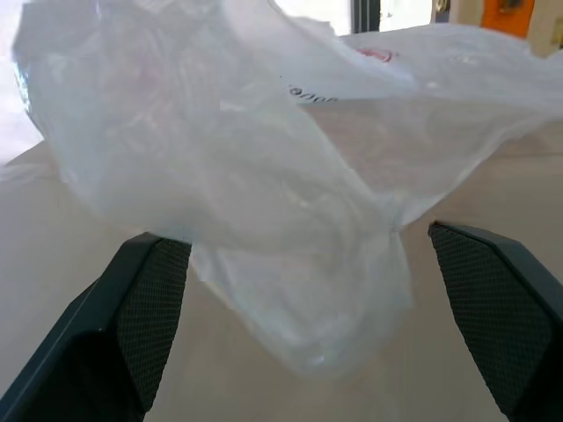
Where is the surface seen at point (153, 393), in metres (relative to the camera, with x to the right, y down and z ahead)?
(-0.027, 0.038, 0.072)

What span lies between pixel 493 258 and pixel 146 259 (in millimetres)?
73

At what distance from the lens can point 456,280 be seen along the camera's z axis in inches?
3.52

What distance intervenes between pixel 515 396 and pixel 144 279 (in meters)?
0.076

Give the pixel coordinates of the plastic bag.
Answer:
(290, 176)

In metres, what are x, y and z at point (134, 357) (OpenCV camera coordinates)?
(-0.027, 0.027, 0.064)

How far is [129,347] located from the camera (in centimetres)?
6.3

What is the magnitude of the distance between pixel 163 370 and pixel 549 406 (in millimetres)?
77

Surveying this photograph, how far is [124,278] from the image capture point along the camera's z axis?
0.214ft

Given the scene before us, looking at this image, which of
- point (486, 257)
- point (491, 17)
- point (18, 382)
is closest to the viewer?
point (18, 382)

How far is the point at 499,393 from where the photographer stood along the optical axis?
0.236 feet

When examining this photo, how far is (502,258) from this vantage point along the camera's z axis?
72 millimetres

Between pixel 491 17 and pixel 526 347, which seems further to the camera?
pixel 491 17

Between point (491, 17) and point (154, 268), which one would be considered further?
point (491, 17)

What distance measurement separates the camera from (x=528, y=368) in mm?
63

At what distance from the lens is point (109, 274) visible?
0.066 metres

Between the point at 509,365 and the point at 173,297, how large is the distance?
7.5cm

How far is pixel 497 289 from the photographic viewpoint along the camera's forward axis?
0.072 metres
